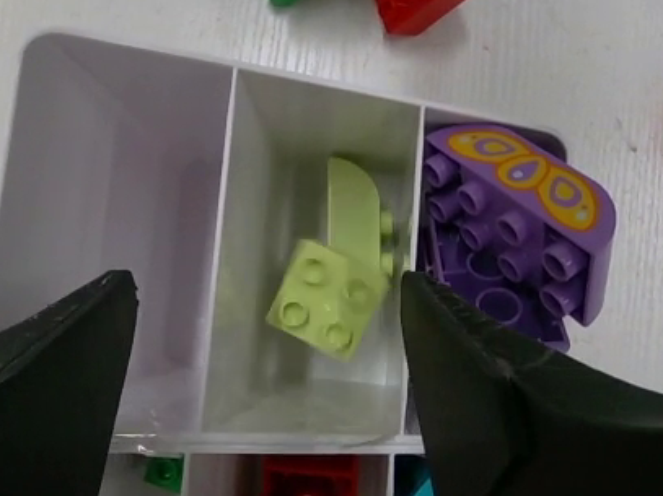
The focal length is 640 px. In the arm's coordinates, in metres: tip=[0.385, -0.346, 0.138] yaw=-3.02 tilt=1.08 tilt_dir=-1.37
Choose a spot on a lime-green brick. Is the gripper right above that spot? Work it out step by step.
Lime-green brick: at (326, 298)
Where the gripper would land: (303, 301)
Offset right in the image ≈ 0.008 m
Offset up in the image ≈ 0.001 m
Image right, in the arm's axes = (cos(yaw), sin(yaw)) = (cos(-3.02), sin(-3.02)) = (-0.993, -0.121)
Image up, in the arm's axes = (-sin(yaw), cos(yaw)) = (0.121, -0.993)
Move = offset right * image right + offset up * image up = 0.008 * (-0.993, -0.121) + 0.001 * (0.121, -0.993) = (-0.008, -0.002) m
New position = tip + move = (0.385, -0.346) + (-0.008, -0.002) = (0.377, -0.348) m
Length of the move = sqrt((-0.008)^2 + (-0.002)^2) = 0.008 m
Lined up (within 0.02 m)? 0.008 < 0.02, so yes
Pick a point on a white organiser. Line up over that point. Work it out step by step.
White organiser: at (227, 239)
Where the gripper would land: (303, 301)
Offset right in the image ≈ -0.013 m
Offset up in the image ≈ 0.013 m
Image right, in the arm's axes = (cos(yaw), sin(yaw)) = (cos(-3.02), sin(-3.02)) = (-0.993, -0.121)
Image up, in the arm's axes = (-sin(yaw), cos(yaw)) = (0.121, -0.993)
Move = offset right * image right + offset up * image up = -0.013 * (-0.993, -0.121) + 0.013 * (0.121, -0.993) = (0.014, -0.011) m
New position = tip + move = (0.385, -0.346) + (0.014, -0.011) = (0.399, -0.357) m
Length of the move = sqrt(0.014^2 + (-0.011)^2) = 0.018 m
Lined up already (within 0.02 m)? 0.018 < 0.02, so yes
